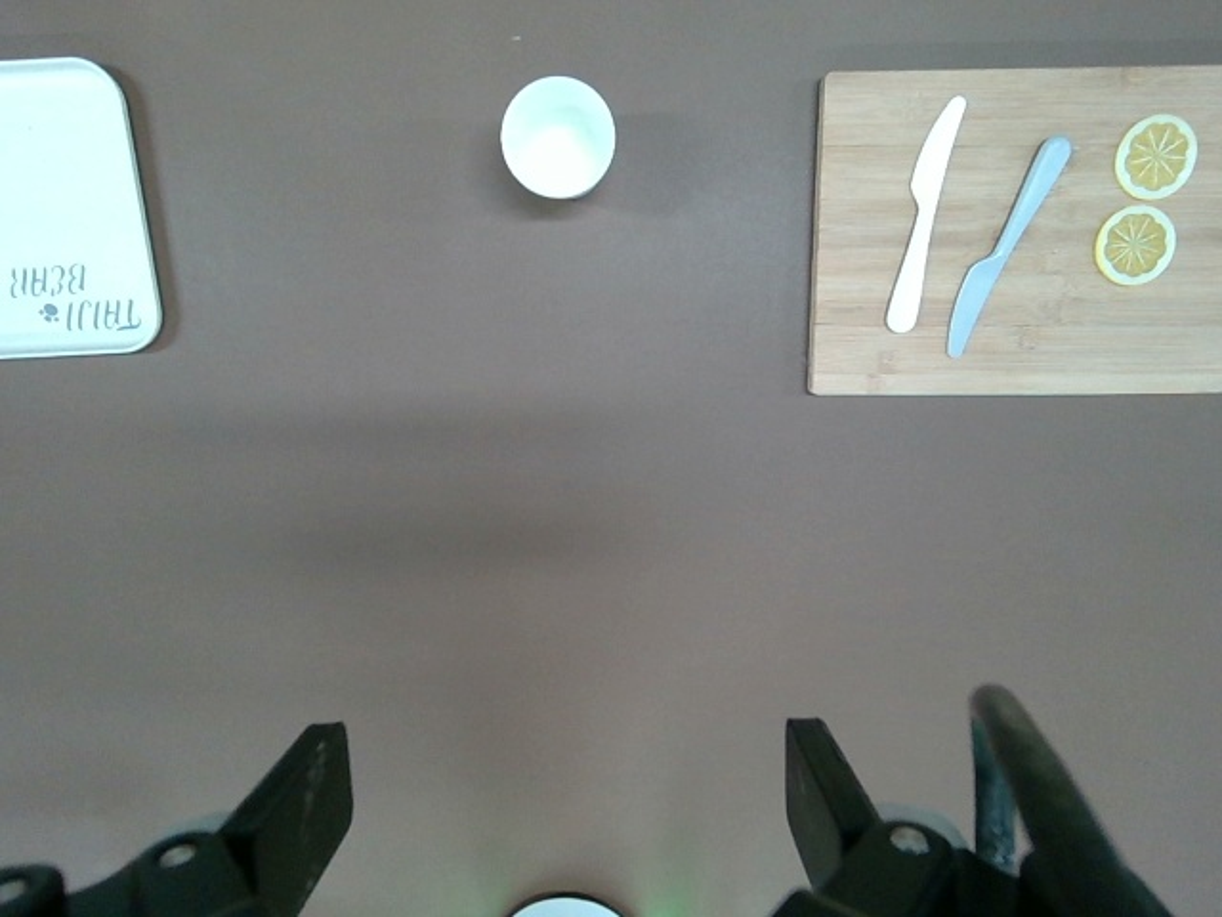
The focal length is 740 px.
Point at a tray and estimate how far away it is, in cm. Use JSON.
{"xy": [67, 211], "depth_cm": 58.2}
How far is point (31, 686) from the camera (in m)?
0.667
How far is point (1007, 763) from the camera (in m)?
0.106
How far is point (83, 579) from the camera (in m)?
0.646
